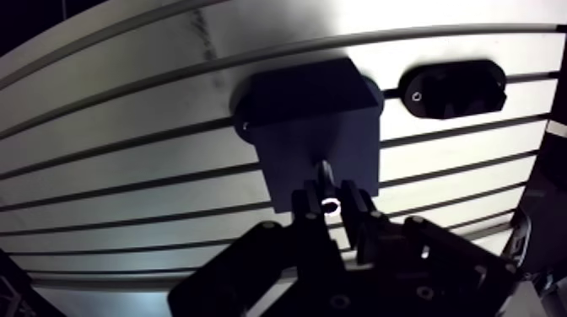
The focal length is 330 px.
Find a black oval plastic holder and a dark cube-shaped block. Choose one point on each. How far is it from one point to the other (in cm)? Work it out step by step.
Black oval plastic holder: at (452, 88), depth ≈ 21.4 cm
Dark cube-shaped block: at (312, 110), depth ≈ 18.2 cm
Offset across the image ≈ 11.8 cm
Depth offset = 21.4 − 18.2 = 3.2 cm
Straight-line distance = √(offset across the image² + depth offset²) = √(11.8² + 3.2²) = 12.2 cm
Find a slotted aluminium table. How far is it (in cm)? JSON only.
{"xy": [126, 169], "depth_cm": 28.9}
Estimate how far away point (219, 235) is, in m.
0.350
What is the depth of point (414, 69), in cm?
23.0
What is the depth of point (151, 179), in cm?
29.8
